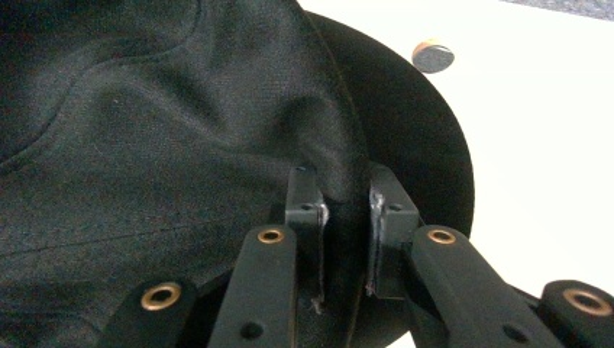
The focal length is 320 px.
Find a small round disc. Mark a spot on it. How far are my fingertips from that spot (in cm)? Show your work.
Where the fingertips would meet: at (331, 192), depth ≈ 11.2 cm
Small round disc: at (433, 55), depth ≈ 36.8 cm
Ahead = object depth - fingertip depth = 36.8 - 11.2 = 25.6 cm
Right of the fingertips ≈ 14.1 cm
Down from the fingertips ≈ -14.5 cm
Straight-line distance = sqrt(ahead^2 + right^2 + down^2) = sqrt(25.6^2 + 14.1^2 + (-14.5)^2) = 32.6 cm
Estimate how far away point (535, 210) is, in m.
0.30
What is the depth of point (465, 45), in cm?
35.9
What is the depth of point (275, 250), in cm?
6.9
